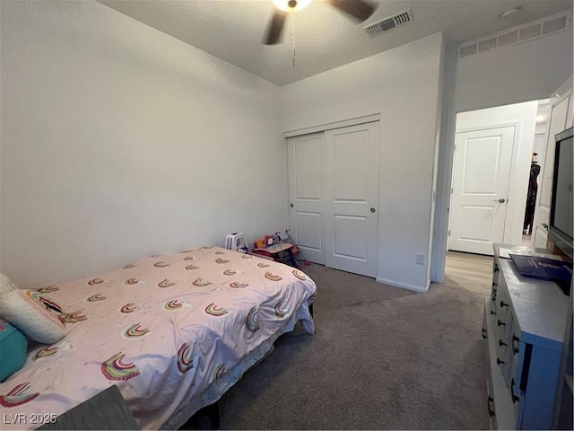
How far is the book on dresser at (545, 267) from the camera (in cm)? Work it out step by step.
Edge pixels: (512, 262), (572, 271)
Real size: about 33.8 cm
Size in the image = sqrt((572 - 512)^2 + (271 - 262)^2) = 61 px
Focal length: about 230 px
Depth = focal length * real size / size in the image = 230 * 33.8 / 61 = 127.4 cm
